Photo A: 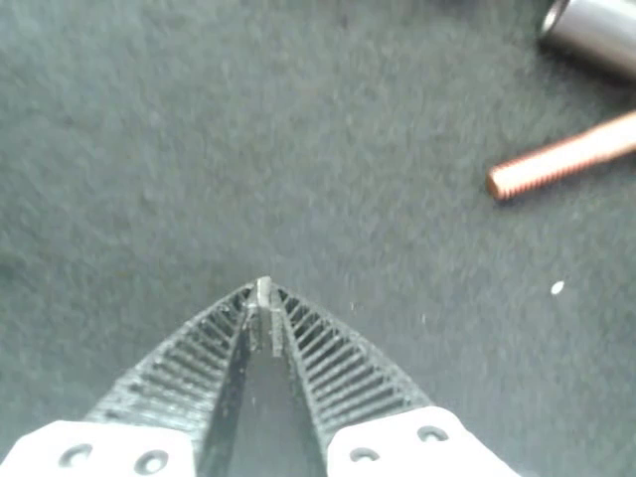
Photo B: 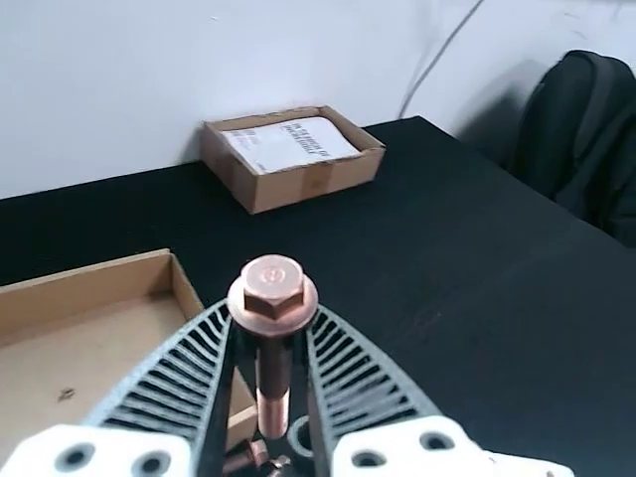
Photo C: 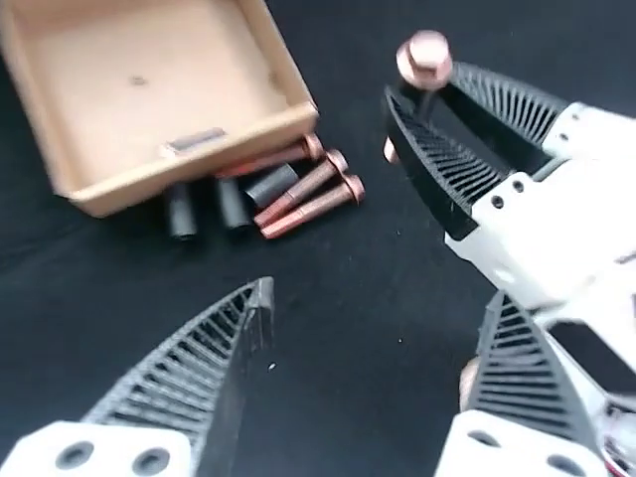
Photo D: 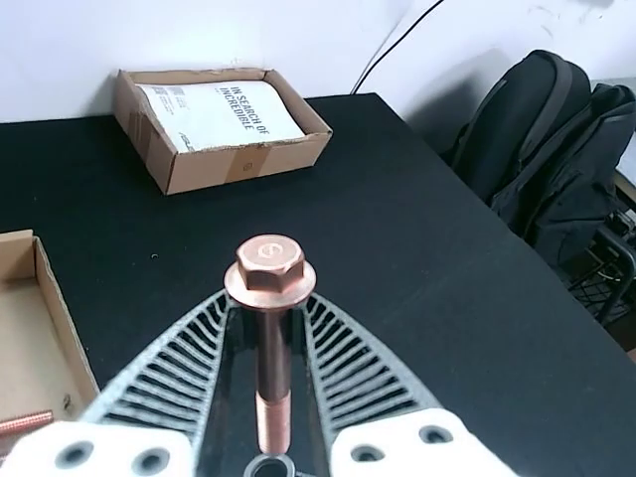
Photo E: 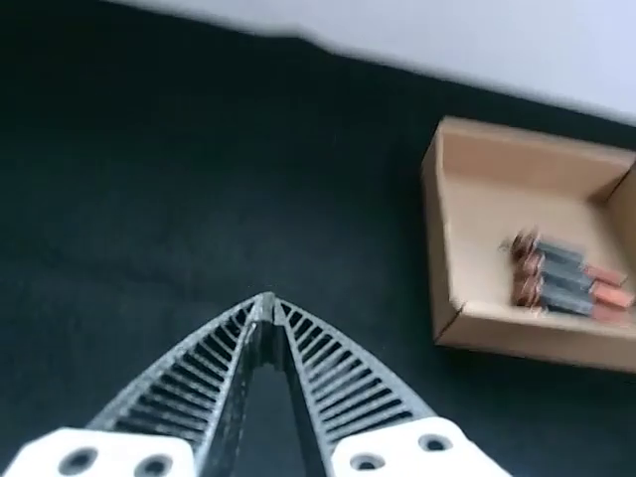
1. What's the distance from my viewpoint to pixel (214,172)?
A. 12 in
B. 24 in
A.
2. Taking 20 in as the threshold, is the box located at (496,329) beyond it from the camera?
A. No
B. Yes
A.
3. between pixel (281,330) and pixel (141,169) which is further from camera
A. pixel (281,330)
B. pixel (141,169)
B.
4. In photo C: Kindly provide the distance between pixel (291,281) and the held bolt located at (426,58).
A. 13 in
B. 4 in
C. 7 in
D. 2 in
C.
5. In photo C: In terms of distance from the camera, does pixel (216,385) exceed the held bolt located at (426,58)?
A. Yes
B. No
B.
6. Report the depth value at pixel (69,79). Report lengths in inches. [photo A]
5 in.
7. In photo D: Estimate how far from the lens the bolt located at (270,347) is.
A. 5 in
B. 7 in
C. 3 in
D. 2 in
A.
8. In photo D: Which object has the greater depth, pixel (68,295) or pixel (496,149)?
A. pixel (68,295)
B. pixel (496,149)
B.
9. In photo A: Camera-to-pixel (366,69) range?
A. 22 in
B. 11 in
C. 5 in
C.
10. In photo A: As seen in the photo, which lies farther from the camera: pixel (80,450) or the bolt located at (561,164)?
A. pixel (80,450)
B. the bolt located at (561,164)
B.
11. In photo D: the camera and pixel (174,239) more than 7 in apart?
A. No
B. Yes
B.
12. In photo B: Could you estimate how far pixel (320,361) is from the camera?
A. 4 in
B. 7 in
A.
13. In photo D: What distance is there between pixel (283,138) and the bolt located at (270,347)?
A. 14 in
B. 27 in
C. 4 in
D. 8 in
A.
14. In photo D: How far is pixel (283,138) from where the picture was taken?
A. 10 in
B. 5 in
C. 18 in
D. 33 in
C.
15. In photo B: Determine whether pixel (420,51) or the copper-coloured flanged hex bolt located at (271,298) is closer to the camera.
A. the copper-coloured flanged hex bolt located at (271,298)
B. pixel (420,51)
A.
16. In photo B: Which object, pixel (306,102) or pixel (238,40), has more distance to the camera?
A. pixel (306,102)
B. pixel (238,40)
A.
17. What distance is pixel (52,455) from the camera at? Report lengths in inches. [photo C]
3 in.
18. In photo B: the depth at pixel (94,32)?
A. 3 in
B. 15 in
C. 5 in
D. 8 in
B.
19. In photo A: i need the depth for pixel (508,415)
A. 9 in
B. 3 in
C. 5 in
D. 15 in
C.
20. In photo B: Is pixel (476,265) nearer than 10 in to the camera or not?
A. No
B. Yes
A.
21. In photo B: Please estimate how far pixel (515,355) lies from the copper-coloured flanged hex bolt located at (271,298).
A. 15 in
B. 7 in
A.
